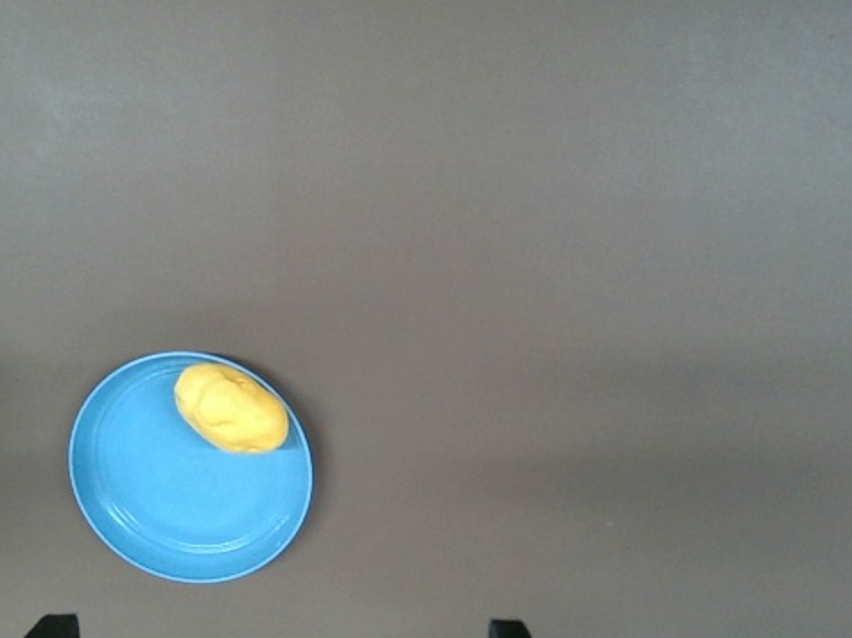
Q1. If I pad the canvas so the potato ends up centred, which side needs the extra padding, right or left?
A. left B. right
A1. A

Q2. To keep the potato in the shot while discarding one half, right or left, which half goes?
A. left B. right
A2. B

